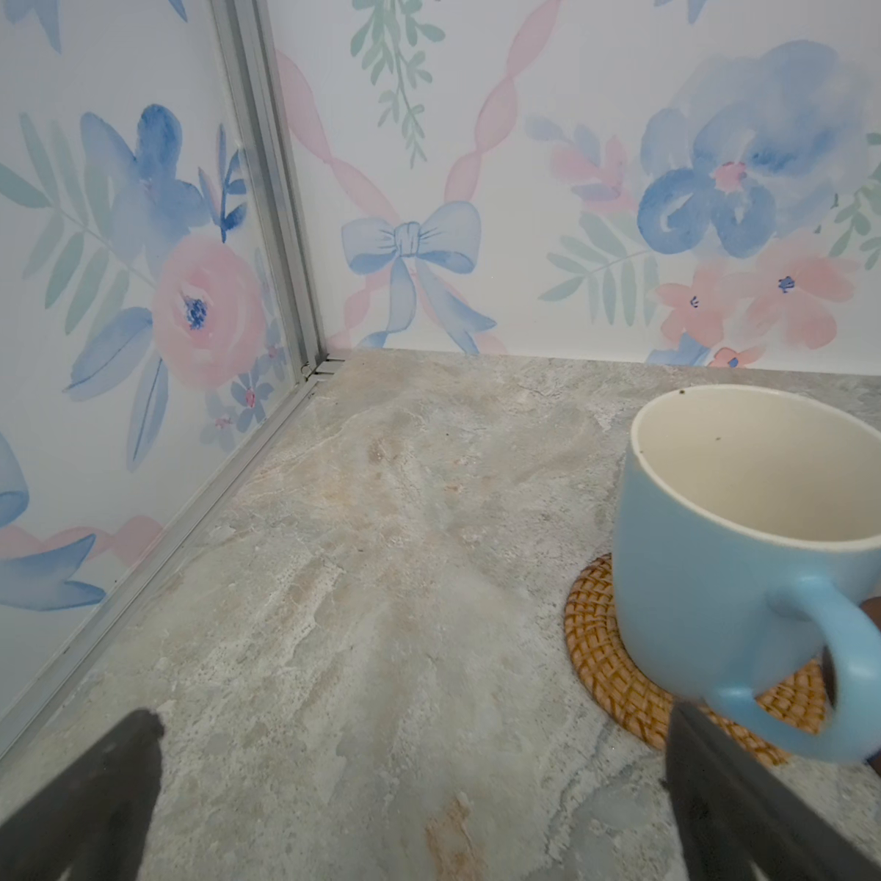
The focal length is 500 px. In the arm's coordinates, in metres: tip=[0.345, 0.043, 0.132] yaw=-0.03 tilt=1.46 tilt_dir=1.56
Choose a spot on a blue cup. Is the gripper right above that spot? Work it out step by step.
Blue cup: at (774, 500)
Where the gripper would land: below the picture
Offset right in the picture ≈ 0.150 m
Offset up in the picture ≈ 0.107 m
Picture right, in the arm's axes = (cos(yaw), sin(yaw)) = (cos(-0.03), sin(-0.03)) = (1.000, -0.030)
Picture up, in the arm's axes = (-sin(yaw), cos(yaw)) = (0.030, 1.000)
Move = offset right × picture right + offset up × picture up = 0.150 × (1.000, -0.030) + 0.107 × (0.030, 1.000) = (0.153, 0.102) m
New position = tip + move = (0.345, 0.043) + (0.153, 0.102) = (0.498, 0.145) m
Distance to move = √(0.153² + 0.102²) = 0.184 m
Lined up (within 0.02 m)? 0.184 ≥ 0.02, so no
